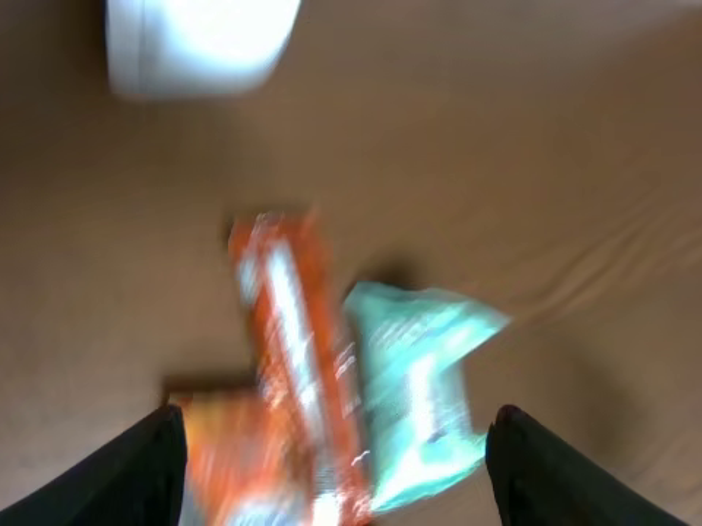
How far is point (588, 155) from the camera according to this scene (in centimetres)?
47.1

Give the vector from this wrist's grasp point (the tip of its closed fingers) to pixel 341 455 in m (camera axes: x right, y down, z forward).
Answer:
(-0.001, 0.070, 0.161)

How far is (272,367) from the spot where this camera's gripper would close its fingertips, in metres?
0.157

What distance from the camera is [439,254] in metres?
0.345

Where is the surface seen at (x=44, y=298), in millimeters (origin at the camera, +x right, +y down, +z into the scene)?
(-138, 16, 209)

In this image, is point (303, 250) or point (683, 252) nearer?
point (303, 250)

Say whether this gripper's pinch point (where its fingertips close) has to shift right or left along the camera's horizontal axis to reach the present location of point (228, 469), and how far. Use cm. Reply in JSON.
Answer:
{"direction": "left", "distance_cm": 5.5}

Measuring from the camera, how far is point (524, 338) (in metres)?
0.383

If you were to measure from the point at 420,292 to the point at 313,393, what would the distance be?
11.6cm

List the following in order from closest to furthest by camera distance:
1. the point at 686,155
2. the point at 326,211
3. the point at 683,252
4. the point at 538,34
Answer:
the point at 326,211
the point at 538,34
the point at 683,252
the point at 686,155

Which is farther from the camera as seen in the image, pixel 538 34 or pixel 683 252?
pixel 683 252

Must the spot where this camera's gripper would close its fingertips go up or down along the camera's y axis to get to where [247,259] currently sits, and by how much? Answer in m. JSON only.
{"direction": "up", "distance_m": 0.036}

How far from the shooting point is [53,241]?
0.700ft

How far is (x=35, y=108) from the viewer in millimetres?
216

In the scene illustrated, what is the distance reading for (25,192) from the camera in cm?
21.0

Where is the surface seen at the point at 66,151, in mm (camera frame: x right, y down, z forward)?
(-136, -54, 221)

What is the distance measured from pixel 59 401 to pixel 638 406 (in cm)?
48.6

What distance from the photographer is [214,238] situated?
25.5 cm

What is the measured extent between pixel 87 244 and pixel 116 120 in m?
0.066

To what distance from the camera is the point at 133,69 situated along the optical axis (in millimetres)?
219

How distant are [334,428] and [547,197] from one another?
0.949 ft

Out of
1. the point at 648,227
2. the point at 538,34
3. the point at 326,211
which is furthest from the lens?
the point at 648,227

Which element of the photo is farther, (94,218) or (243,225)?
(243,225)

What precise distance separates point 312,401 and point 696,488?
0.486 metres

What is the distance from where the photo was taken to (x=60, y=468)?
0.204 metres

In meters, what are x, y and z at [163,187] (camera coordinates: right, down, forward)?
(-0.098, -0.039, 0.244)

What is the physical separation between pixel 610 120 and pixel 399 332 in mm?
388
